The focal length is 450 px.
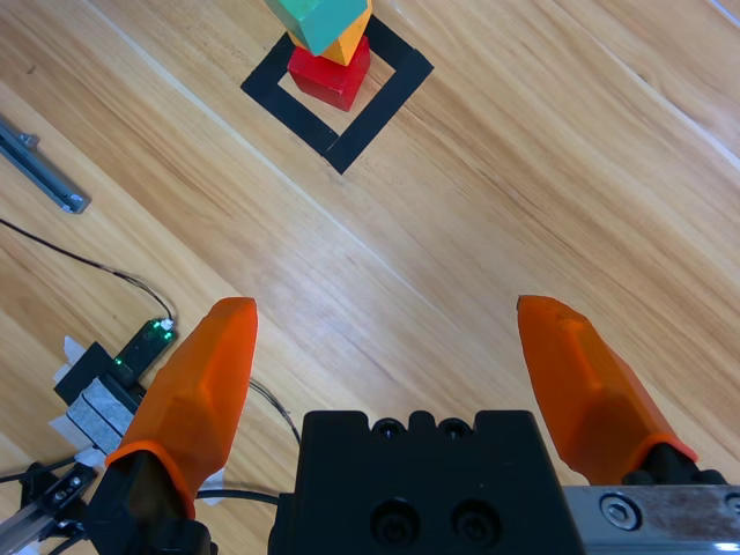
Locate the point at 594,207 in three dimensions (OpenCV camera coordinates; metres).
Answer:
(0.163, -0.058, 0.325)

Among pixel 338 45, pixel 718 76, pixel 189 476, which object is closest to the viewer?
pixel 189 476

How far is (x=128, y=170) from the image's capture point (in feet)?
1.147

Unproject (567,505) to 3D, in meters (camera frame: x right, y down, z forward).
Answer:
(0.029, 0.033, 0.067)

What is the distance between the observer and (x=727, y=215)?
12.54 inches

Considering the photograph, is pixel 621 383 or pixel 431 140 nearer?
pixel 621 383

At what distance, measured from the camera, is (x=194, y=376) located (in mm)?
103

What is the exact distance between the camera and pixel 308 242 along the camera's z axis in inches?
13.52

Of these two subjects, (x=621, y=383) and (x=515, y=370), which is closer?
(x=621, y=383)

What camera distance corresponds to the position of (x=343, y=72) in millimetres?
291

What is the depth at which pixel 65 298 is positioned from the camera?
0.361 m

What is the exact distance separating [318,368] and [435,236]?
13.4 centimetres

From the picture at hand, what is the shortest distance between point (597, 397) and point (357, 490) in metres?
0.062

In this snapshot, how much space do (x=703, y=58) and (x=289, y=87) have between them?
0.293 m

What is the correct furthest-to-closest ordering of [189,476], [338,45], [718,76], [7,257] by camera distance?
[7,257] → [718,76] → [338,45] → [189,476]

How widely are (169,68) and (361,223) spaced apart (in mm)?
188

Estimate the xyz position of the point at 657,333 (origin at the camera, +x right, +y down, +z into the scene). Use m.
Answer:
(0.211, 0.034, 0.329)

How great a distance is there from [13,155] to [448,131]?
1.079 ft

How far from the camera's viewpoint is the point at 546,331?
0.126 metres

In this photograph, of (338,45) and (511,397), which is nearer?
(338,45)

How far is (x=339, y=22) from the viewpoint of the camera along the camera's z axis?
0.754 ft

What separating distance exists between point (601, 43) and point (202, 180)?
307mm

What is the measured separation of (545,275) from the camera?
332 millimetres
